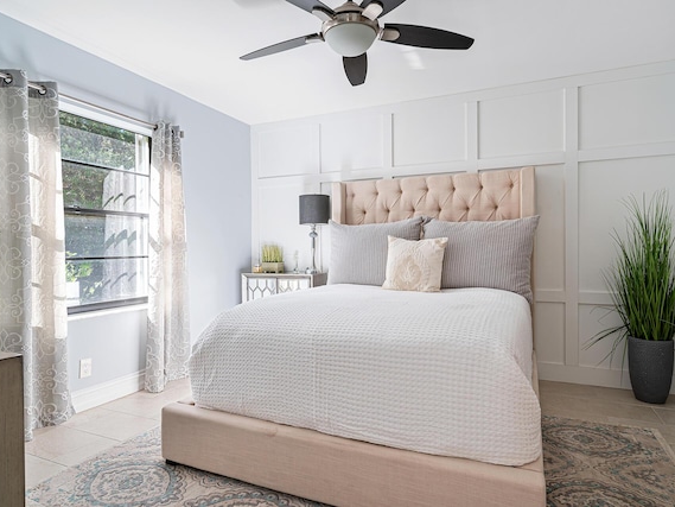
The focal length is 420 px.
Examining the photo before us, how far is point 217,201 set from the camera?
160 inches

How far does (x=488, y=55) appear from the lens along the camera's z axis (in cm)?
293

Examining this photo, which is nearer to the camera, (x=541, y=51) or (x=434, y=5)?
(x=434, y=5)

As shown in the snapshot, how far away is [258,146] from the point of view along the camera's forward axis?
4535mm

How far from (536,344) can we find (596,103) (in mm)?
1939

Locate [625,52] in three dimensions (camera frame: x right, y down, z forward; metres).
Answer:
(2.01, -1.40, 2.89)

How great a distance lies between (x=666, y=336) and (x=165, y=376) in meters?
3.67

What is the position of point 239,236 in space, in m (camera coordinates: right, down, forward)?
(-1.02, -0.17, 4.35)

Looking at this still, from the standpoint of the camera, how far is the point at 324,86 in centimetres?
351

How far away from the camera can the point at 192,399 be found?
78.9 inches

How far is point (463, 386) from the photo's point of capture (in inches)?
56.5

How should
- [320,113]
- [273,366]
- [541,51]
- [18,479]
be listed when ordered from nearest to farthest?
[18,479], [273,366], [541,51], [320,113]

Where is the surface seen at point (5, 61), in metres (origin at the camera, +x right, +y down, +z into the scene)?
(-1.94, -1.12, 2.46)

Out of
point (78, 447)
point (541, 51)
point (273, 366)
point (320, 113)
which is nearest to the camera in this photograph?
point (273, 366)

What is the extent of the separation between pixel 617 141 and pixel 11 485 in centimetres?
388

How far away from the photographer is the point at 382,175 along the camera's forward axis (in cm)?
392

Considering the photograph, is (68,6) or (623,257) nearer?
(68,6)

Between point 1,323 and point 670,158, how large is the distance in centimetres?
448

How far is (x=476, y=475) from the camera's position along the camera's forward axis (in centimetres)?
139

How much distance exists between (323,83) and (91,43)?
1651 millimetres

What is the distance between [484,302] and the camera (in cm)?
210

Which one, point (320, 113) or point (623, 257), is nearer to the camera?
point (623, 257)

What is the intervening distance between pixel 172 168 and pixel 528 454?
3136 mm
